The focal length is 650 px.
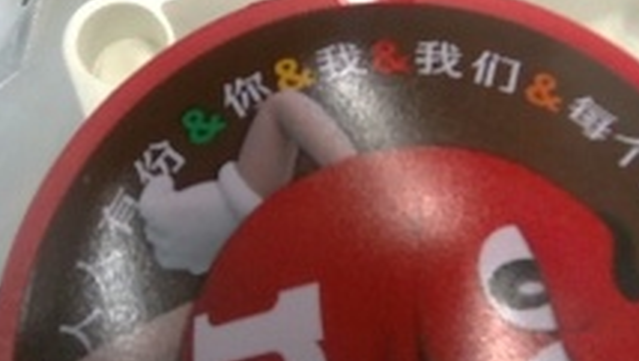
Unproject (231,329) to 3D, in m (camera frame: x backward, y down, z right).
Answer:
(-0.044, 0.010, -0.006)

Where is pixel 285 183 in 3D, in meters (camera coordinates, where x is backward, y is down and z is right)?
(-0.046, 0.000, -0.003)

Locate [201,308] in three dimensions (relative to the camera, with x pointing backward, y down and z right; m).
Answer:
(-0.044, 0.009, -0.008)

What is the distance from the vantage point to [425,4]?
0.167 ft

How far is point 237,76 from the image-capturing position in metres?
0.048

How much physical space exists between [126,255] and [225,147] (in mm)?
10

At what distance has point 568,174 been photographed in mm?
47

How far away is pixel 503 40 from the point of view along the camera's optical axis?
5.0 centimetres

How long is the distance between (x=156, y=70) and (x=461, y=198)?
0.080 ft

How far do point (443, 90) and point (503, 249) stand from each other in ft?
0.040

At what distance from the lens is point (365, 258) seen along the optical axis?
0.045 metres

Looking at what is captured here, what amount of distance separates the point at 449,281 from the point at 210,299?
17mm

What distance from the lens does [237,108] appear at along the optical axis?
1.88 inches

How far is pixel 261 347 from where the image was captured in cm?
4.4

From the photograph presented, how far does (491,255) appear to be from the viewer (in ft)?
0.149

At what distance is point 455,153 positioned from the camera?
4.7 cm

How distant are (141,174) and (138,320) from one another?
0.41 inches

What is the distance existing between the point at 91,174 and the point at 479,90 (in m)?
0.029
